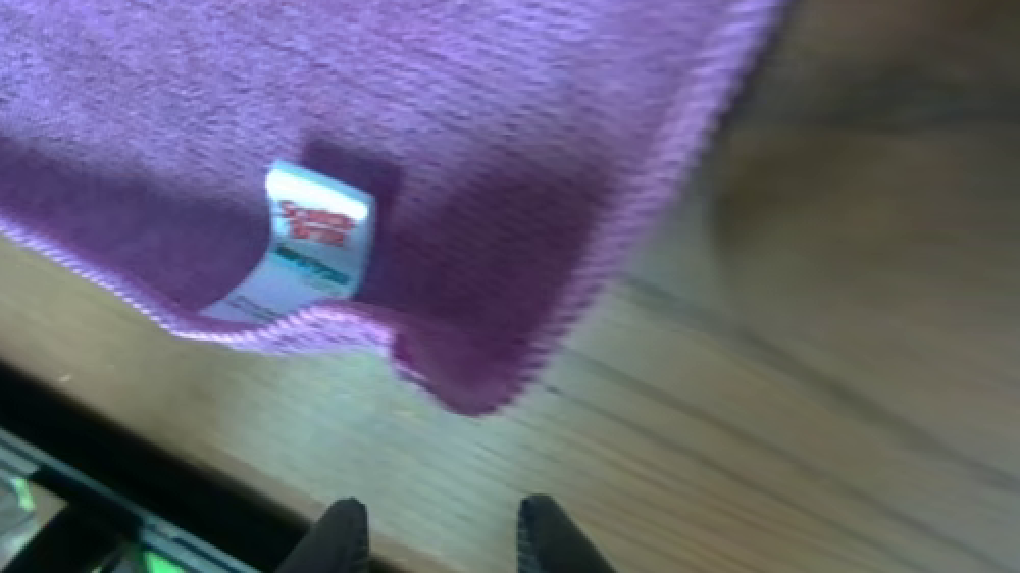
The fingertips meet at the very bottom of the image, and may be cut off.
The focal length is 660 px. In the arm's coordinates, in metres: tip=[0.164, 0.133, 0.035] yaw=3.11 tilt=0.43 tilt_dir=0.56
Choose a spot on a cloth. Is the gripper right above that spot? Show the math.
Cloth: pixel (70, 84)
Where the gripper would land: (529, 327)
Error right in the picture ~ -0.097 m
Error up in the picture ~ 0.039 m
Picture right, in the arm's axes = (cos(yaw), sin(yaw)) = (cos(3.11), sin(3.11)) = (-1.000, 0.032)
Picture up, in the arm's axes = (-sin(yaw), cos(yaw)) = (-0.032, -1.000)
Move = error right * picture right + error up * picture up = -0.097 * (-1.000, 0.032) + 0.039 * (-0.032, -1.000) = (0.096, -0.042) m
Goal = tip + move = (0.164, 0.133) + (0.096, -0.042) = (0.260, 0.091) m
Length of the move = sqrt(0.096**2 + (-0.042)**2) = 0.105 m
Lined up (within 0.02 m)? 0.105 >= 0.02, so no
